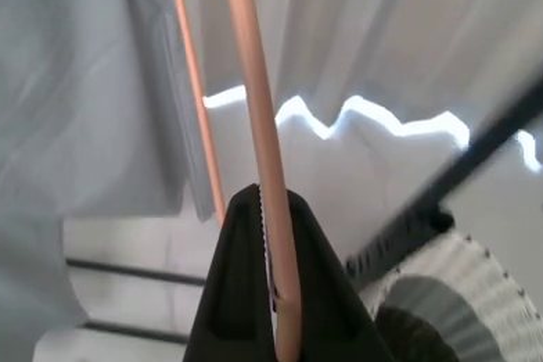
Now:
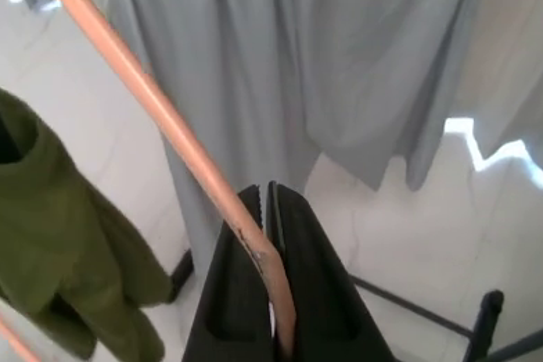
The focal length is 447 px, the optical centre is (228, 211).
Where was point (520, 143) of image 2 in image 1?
[297, 98]
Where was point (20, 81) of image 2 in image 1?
out of view
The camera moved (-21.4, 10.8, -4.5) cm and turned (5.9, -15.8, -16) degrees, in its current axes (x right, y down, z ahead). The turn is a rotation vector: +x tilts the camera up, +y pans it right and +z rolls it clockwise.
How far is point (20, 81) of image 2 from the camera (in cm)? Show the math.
Same point in image 1: out of view, so can't triangulate
Estimated depth ≈ 159.1 cm
